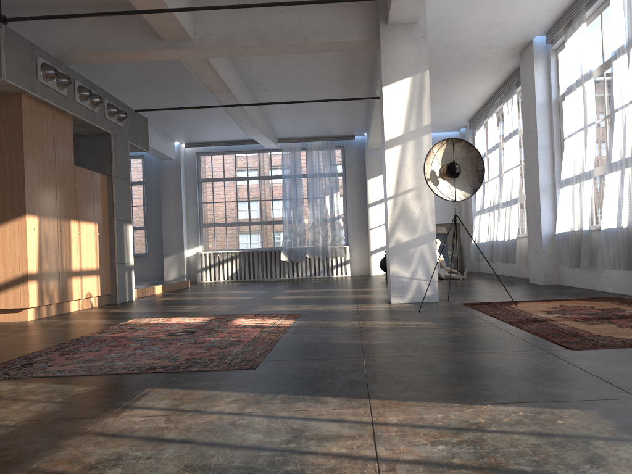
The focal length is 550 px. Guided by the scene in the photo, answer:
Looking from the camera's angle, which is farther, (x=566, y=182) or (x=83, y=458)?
(x=566, y=182)

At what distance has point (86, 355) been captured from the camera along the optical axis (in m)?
3.79

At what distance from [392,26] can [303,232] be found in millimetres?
8921

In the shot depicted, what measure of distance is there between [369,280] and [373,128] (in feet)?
11.4

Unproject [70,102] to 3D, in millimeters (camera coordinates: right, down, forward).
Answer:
(-3657, -1989, 7437)

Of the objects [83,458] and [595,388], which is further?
[595,388]

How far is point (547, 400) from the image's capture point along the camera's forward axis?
2255 mm

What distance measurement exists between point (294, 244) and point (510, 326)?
11.2 meters

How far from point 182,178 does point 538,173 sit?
10.2 meters

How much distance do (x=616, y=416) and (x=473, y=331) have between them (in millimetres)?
2221

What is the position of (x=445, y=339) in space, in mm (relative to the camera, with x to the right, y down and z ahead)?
(764, 646, 3913)

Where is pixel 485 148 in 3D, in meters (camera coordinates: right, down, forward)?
(3.52, -2.42, 13.16)

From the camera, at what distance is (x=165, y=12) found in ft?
19.3

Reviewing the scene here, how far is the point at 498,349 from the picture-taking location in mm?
3429

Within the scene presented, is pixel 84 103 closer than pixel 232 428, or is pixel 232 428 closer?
pixel 232 428

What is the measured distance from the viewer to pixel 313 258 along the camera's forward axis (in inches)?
605

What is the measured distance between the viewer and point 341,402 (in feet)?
7.73

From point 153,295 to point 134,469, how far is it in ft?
29.7

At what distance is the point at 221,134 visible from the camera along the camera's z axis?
14.7 metres

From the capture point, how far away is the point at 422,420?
6.77ft

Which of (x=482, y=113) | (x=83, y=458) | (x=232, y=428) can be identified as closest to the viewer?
(x=83, y=458)

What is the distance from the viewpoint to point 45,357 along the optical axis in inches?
151

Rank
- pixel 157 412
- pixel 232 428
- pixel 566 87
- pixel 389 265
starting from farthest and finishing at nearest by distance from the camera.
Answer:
pixel 566 87 → pixel 389 265 → pixel 157 412 → pixel 232 428
